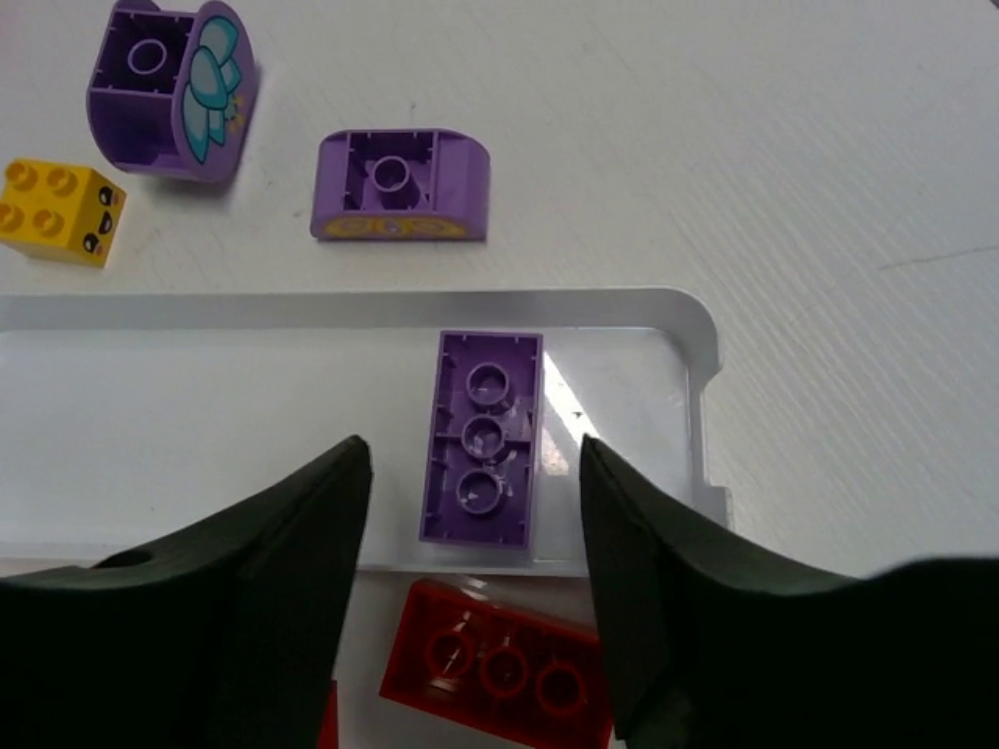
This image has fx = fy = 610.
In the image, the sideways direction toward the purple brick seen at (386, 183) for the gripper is left.
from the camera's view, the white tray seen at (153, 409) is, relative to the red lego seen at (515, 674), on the left.
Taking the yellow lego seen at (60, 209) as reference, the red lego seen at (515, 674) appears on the right side in the photo.
